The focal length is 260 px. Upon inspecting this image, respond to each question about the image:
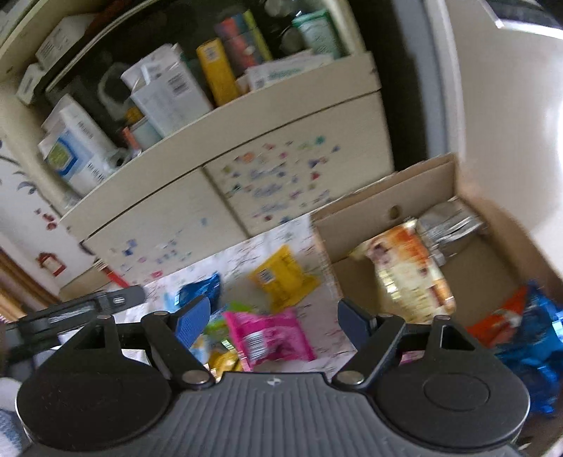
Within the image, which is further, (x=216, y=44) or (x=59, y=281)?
(x=59, y=281)

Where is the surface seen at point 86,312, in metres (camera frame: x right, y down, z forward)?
(-0.134, 0.052, 0.147)

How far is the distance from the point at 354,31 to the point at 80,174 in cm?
44.6

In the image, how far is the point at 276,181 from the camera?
36.7 centimetres

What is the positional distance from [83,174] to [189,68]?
8.93 inches

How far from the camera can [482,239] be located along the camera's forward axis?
22.6 centimetres

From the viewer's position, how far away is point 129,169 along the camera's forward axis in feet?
1.02

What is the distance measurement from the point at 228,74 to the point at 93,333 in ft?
1.07

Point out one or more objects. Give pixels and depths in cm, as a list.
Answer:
- yellow packet [281, 277]: 31.2 cm
- pink plastic snack packet [271, 334]: 24.0 cm
- brown cardboard box [394, 197]: 25.6 cm

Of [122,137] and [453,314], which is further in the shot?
[122,137]

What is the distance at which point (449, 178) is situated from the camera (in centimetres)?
24.8

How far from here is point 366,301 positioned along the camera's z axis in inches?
9.89

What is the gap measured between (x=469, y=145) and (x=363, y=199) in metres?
0.19

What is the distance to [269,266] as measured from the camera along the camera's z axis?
0.34m

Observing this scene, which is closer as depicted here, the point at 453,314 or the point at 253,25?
the point at 453,314

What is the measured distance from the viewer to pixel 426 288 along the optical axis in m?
0.19

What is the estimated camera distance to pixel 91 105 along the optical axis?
12.25 inches

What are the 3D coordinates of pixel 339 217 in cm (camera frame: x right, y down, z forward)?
(6.7, -2.3, 26.0)
